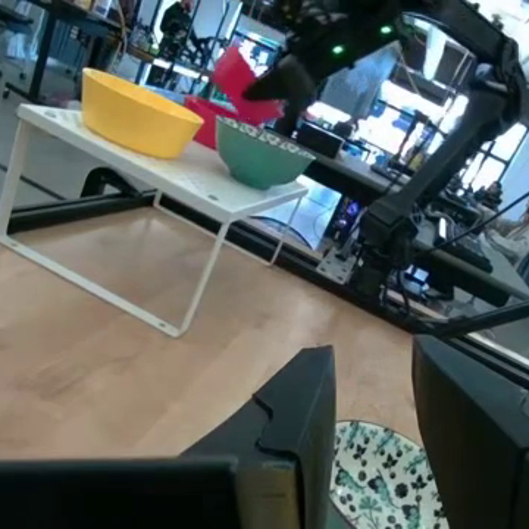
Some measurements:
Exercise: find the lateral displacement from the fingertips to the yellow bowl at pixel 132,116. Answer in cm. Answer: left 18
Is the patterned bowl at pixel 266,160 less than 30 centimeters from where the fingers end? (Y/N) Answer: N
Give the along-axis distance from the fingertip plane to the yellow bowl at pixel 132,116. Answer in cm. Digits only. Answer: 35
